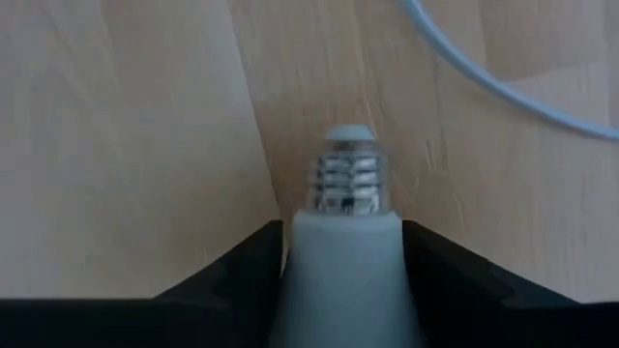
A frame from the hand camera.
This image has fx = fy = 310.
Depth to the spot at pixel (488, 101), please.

115 mm

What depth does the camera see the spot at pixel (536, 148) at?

118 mm

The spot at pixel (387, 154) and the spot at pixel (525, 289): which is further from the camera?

The spot at pixel (387, 154)

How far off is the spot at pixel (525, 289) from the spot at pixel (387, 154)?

65 mm

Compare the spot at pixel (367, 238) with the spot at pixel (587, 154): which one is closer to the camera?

The spot at pixel (367, 238)

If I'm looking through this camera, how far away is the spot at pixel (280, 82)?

112 mm

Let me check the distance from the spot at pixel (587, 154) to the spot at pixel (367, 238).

102 mm

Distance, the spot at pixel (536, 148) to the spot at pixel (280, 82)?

99 mm

